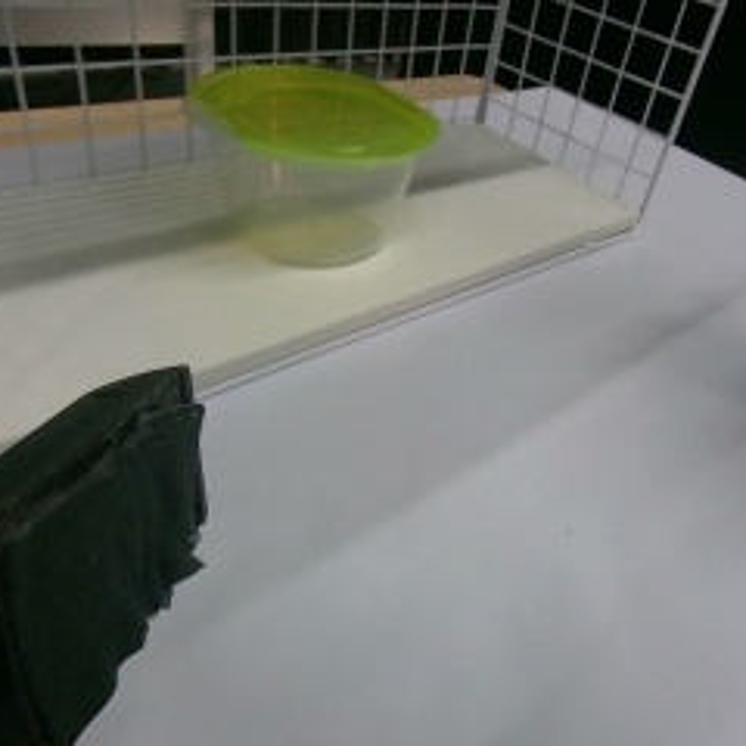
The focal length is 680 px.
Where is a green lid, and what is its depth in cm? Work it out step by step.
Location: (315, 116)
Edge pixels: (189, 101), (436, 128)
Apparent size = sqrt((436 - 189)**2 + (128 - 101)**2) = 248 px
Actual size ~ 10.7 cm
Depth = focal length * actual size / apparent size = 680 * 10.7 / 248 = 29.3 cm
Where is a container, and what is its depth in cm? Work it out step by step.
Location: (327, 188)
Edge pixels: (191, 110), (398, 203)
Apparent size = sqrt((398 - 191)**2 + (203 - 110)**2) = 227 px
Actual size ~ 9.4 cm
Depth = focal length * actual size / apparent size = 680 * 9.4 / 227 = 28.2 cm
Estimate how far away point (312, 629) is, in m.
0.20
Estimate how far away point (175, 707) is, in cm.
17.1
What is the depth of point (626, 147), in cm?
57.9
